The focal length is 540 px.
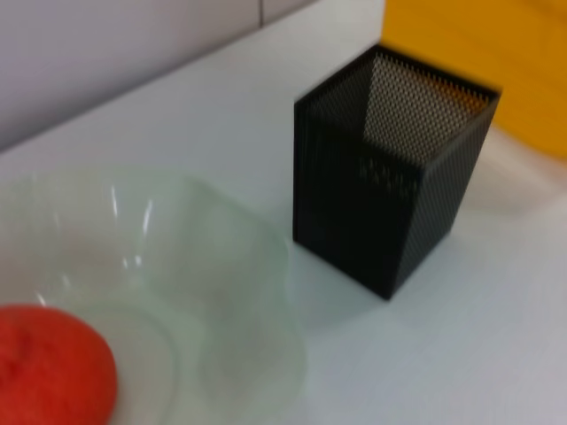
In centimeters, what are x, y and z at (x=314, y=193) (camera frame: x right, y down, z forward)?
(2.0, -1.2, 28.8)

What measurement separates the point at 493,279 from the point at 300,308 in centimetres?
11.5

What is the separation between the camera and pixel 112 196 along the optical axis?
0.31 meters

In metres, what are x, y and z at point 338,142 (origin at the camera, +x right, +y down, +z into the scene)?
(0.029, -0.034, 0.252)

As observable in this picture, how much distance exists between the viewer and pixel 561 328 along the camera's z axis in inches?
11.71

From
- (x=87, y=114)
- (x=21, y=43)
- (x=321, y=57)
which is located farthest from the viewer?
(x=321, y=57)

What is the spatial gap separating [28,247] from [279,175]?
164 millimetres

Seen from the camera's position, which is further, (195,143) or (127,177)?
(195,143)

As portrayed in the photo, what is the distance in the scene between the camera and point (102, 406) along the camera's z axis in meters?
0.24

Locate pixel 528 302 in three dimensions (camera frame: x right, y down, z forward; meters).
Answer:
(0.142, 0.050, 0.309)

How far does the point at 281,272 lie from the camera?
0.26 metres

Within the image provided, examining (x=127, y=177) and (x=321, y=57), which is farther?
(x=321, y=57)

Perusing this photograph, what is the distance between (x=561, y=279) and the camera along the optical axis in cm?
31.9

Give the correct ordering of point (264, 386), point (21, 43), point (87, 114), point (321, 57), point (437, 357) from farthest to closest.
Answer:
point (321, 57)
point (87, 114)
point (21, 43)
point (437, 357)
point (264, 386)

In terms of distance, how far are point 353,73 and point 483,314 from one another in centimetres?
15.1

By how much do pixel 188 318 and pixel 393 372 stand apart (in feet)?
0.37

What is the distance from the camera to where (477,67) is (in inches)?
15.34

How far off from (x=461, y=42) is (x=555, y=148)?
99mm

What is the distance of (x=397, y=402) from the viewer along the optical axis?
0.887ft

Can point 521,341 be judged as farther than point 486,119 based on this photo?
Yes

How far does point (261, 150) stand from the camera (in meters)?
0.39

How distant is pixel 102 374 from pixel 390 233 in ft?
0.49

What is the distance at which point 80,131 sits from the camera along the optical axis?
40.4 centimetres
